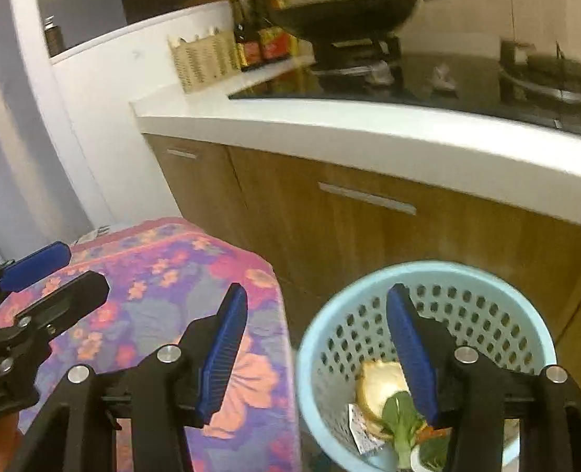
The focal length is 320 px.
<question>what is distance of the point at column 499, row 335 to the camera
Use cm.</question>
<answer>Approximately 33.1 cm.</answer>
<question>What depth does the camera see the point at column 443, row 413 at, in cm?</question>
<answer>Approximately 6.2 cm.</answer>
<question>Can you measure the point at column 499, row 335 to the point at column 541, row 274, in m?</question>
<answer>Approximately 0.099 m.</answer>
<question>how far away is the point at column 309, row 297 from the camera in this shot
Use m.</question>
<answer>Approximately 0.700 m.</answer>
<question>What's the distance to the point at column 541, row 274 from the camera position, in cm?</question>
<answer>Approximately 28.2 cm.</answer>
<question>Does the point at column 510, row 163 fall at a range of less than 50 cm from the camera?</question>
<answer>Yes.</answer>
